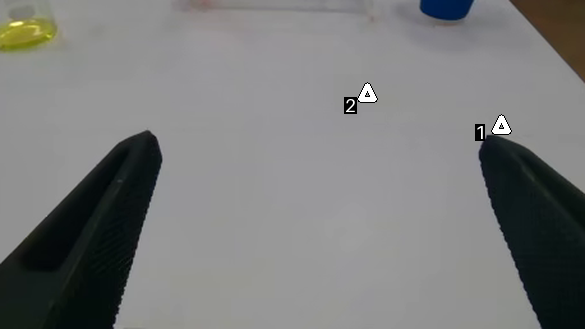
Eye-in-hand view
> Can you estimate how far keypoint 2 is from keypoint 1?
0.121 m
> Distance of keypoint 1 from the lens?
0.364 m
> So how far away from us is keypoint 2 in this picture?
0.395 m
